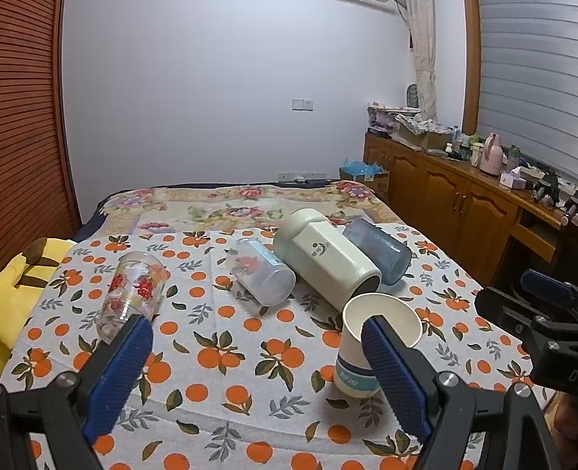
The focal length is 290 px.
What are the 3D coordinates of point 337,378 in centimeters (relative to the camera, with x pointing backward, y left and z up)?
(-24.6, -4.7, -13.2)

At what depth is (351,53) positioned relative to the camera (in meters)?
2.019

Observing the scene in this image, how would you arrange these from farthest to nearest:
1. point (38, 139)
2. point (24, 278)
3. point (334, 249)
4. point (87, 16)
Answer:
point (87, 16), point (38, 139), point (24, 278), point (334, 249)

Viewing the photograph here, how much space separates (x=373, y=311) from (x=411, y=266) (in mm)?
250

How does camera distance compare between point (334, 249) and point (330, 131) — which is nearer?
point (334, 249)

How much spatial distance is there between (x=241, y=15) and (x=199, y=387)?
7.429 ft

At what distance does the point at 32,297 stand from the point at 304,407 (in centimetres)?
53.9

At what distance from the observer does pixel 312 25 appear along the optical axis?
1834mm

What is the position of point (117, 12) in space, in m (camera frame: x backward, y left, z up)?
(-1.352, 1.164, 1.618)

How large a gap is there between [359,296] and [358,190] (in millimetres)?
1328

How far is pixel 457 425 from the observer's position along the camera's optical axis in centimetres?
5.4

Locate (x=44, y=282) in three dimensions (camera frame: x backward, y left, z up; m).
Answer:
(-0.444, 0.505, -0.100)

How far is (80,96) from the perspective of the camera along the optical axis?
5.108 ft

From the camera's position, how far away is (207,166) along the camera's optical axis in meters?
2.136

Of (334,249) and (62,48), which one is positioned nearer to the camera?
(334,249)

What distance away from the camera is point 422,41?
1758mm

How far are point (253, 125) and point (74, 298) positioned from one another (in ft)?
6.609

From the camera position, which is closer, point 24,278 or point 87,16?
point 24,278

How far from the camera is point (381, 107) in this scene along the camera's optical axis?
6.919ft

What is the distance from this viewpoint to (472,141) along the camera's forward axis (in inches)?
65.03

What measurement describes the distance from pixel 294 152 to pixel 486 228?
5.078 feet

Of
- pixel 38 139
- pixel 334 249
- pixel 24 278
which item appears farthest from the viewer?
pixel 38 139

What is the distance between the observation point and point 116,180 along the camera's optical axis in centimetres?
194.9
